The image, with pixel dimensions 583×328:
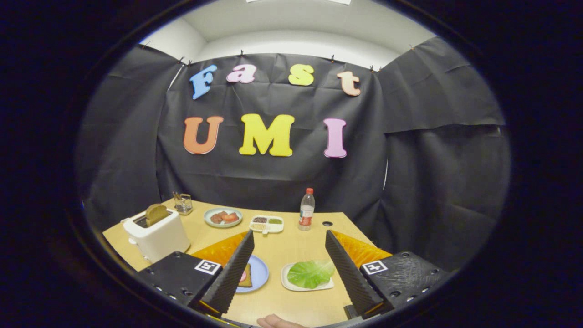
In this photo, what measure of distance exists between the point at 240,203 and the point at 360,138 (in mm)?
1001

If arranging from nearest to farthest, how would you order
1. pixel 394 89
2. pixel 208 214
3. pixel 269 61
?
pixel 208 214, pixel 394 89, pixel 269 61

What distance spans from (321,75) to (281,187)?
1.06 m

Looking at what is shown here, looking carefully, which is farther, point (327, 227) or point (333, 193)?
point (333, 193)

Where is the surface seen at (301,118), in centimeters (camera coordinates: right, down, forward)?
(3.8, -38.3, 96.5)

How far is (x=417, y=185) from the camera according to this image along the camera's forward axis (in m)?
0.65

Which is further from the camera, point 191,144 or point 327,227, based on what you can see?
point 191,144

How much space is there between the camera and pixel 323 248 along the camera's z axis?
1.534 ft

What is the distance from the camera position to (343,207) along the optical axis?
1.00 metres

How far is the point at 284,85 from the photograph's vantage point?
0.94 meters

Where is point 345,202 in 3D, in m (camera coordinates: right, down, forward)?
(0.365, 0.292, 0.999)

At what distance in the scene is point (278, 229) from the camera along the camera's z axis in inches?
23.27

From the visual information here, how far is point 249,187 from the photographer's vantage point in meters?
0.94

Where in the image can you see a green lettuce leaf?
(310,273)

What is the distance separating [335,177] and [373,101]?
77.9cm

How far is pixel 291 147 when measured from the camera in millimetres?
969

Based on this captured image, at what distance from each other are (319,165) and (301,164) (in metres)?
0.12

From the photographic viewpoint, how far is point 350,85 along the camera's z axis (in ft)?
3.14

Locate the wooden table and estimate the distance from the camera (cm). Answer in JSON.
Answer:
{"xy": [291, 246], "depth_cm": 48.4}
